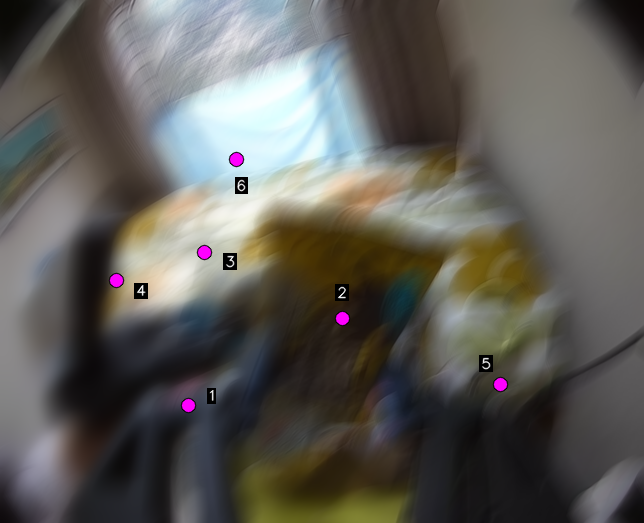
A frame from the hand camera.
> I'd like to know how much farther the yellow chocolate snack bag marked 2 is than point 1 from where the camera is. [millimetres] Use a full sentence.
Relative to point 1, the yellow chocolate snack bag marked 2 is further back by 25 millimeters.
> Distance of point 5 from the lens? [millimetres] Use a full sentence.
The camera is separated from point 5 by 378 millimeters.
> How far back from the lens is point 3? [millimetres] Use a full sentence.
The picture puts point 3 at a depth of 942 millimeters.
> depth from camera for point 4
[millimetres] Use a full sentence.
From the lens, point 4 is about 884 millimeters away.
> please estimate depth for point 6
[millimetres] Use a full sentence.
Point 6 has a depth from the camera of 1342 millimeters.
